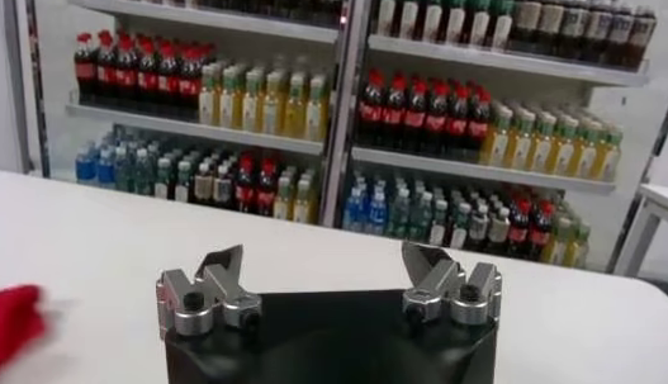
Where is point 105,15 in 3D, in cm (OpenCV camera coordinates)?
(-84.4, -65.0, 153.8)

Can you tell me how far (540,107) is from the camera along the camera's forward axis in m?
1.513

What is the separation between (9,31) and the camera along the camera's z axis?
1.941 metres

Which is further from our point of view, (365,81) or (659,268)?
(659,268)

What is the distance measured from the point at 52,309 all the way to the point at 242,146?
1.285m

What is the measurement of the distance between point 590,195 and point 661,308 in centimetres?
124.2

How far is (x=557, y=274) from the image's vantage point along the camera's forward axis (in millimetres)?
591

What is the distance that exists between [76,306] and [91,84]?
1239 millimetres

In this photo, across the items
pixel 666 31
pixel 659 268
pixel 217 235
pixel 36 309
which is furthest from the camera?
pixel 659 268

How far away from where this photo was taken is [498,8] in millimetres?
1265

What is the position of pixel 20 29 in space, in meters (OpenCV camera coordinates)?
(-1.467, -0.759, 1.947)

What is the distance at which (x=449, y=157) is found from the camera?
1387mm

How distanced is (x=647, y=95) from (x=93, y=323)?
1556 millimetres

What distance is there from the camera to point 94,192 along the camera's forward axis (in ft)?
2.083

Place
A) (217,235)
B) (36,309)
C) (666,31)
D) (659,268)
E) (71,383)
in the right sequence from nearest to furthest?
(71,383) < (36,309) < (217,235) < (666,31) < (659,268)

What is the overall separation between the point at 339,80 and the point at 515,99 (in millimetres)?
756

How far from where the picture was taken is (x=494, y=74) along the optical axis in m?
1.565

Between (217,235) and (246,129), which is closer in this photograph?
(217,235)

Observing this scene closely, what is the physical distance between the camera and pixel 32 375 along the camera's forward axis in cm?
32.3

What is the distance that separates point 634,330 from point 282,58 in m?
1.429

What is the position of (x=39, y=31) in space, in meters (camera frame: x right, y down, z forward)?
(-0.901, -0.493, 1.273)

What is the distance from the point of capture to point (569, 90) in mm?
1620
